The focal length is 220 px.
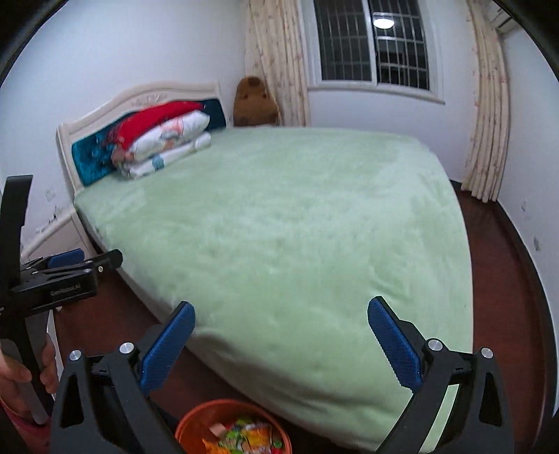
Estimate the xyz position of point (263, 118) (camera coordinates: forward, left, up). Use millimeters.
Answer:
(2130, 203, 1411)

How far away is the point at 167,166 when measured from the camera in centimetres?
111.7

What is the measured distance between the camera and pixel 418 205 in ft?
1.417

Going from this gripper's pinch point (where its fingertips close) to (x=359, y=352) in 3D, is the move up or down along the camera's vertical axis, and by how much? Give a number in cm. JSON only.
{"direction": "down", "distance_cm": 8.0}

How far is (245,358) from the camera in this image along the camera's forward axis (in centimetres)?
22.5

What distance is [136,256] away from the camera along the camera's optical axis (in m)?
0.397

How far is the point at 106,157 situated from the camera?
1.089m

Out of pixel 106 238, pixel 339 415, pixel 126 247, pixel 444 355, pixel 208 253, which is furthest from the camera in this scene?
pixel 106 238

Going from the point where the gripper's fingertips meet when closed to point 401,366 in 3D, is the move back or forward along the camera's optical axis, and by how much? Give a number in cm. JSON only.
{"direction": "back", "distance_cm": 6.2}

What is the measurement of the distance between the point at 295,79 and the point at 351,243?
2.348 metres

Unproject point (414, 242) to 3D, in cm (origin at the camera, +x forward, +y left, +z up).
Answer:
(32.6, -23.4, 0.1)

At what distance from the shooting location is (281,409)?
0.235 meters

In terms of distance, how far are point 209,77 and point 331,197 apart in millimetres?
2252

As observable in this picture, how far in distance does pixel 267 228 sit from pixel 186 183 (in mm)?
504

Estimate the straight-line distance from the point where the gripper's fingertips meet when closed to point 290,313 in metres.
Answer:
0.127

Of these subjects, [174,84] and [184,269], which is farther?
[174,84]

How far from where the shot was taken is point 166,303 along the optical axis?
1.019ft

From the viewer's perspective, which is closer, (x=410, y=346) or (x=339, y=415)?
(x=410, y=346)

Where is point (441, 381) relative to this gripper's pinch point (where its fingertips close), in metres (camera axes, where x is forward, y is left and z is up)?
(-0.085, -0.051, -0.009)

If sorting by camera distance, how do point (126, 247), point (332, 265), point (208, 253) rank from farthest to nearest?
point (126, 247) > point (208, 253) > point (332, 265)

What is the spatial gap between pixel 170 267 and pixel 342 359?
309 mm

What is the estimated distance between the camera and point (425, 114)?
149.3cm

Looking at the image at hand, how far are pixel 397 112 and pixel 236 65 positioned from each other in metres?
1.931

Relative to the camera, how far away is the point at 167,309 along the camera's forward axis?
0.314 metres

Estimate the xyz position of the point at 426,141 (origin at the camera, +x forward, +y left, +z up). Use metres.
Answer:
(1.643, -1.476, 1.040)

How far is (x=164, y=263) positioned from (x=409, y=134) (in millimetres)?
2349

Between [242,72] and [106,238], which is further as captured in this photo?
[242,72]
